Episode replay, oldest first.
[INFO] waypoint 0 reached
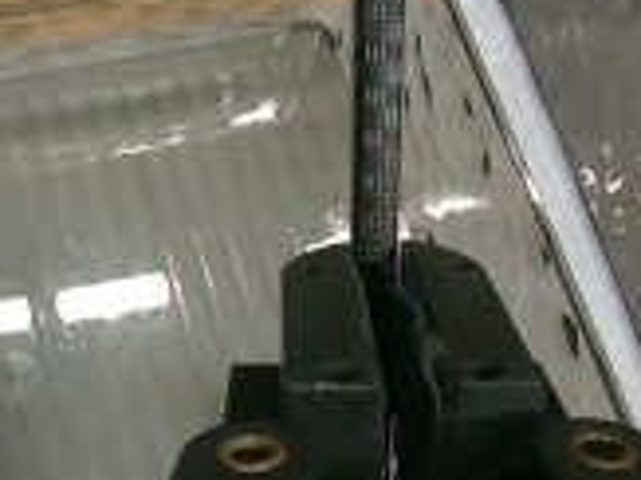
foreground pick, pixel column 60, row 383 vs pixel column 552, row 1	Pixel column 60, row 383.
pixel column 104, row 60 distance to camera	0.29 meters.
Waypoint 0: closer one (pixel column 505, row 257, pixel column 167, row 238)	Pixel column 505, row 257.
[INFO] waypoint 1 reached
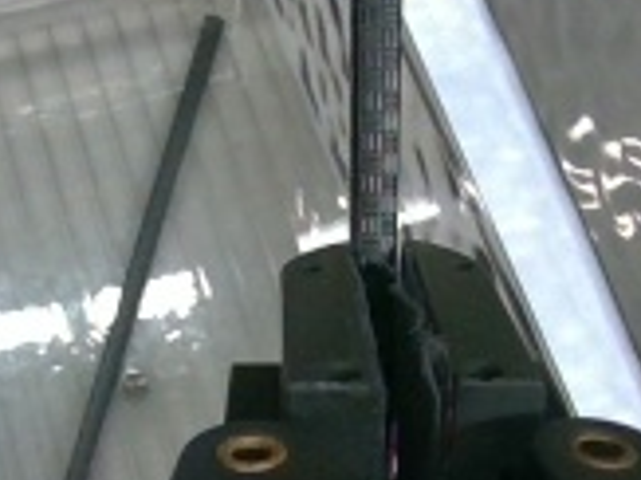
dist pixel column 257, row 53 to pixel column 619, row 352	0.14 meters.
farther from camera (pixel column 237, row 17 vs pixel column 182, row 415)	Pixel column 237, row 17.
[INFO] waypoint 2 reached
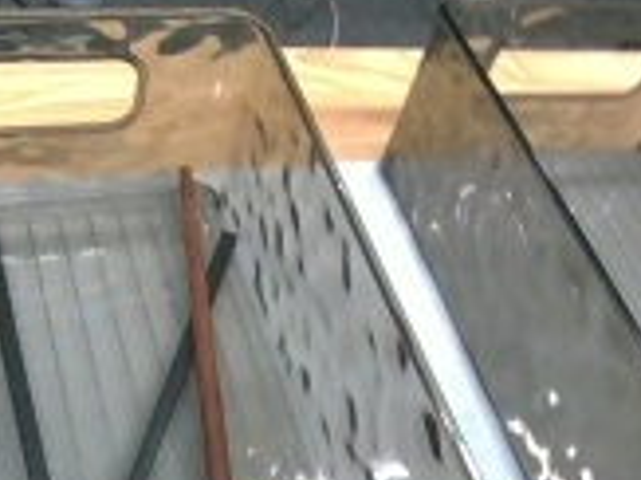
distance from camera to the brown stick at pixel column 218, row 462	0.24 meters.
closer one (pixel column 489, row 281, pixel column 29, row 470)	Pixel column 29, row 470.
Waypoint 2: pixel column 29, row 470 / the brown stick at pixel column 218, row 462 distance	0.05 meters.
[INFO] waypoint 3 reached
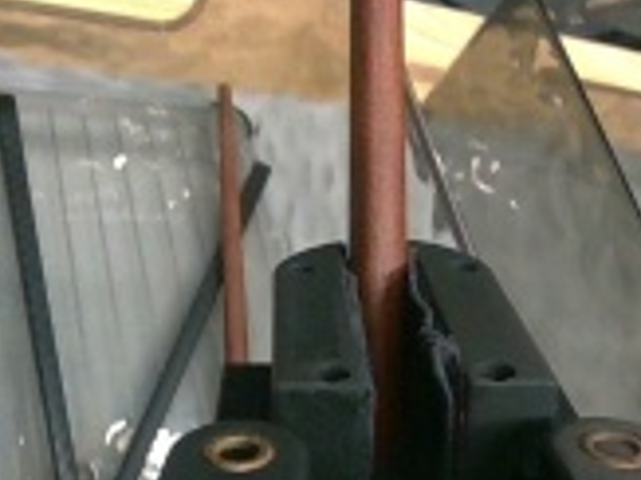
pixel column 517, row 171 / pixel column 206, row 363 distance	0.12 meters.
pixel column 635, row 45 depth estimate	0.34 meters.
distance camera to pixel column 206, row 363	0.24 meters.
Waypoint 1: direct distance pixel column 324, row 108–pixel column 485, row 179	0.06 meters.
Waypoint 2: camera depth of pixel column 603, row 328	0.23 meters.
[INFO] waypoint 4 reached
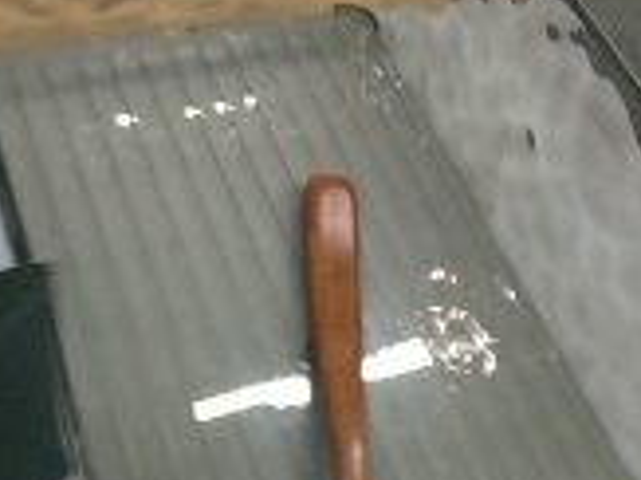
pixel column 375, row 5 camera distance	0.31 meters.
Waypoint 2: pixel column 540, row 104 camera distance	0.37 meters.
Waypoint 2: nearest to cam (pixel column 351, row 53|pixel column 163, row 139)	Pixel column 163, row 139.
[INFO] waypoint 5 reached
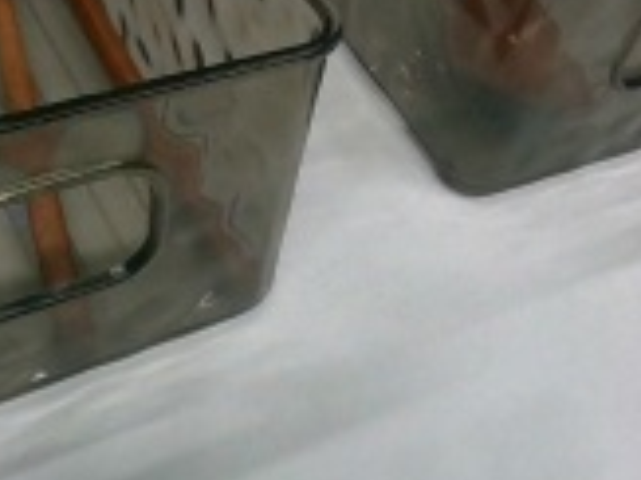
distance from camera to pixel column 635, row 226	0.24 meters.
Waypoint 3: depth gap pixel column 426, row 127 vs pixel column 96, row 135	0.06 meters.
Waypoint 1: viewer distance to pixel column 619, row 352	0.25 meters.
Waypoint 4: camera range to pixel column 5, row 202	0.15 meters.
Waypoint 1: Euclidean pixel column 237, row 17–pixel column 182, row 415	0.13 meters.
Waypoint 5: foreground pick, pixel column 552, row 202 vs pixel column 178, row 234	Pixel column 178, row 234.
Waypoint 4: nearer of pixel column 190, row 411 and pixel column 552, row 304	Pixel column 190, row 411.
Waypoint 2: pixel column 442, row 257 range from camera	0.31 meters.
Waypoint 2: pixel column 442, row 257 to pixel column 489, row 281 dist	0.03 meters.
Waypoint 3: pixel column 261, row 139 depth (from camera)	0.29 meters.
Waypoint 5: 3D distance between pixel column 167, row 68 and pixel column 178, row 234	0.07 meters.
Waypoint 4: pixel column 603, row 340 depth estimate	0.24 meters.
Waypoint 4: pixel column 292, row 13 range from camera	0.31 meters.
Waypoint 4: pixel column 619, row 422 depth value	0.24 meters.
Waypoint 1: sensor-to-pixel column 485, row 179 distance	0.27 meters.
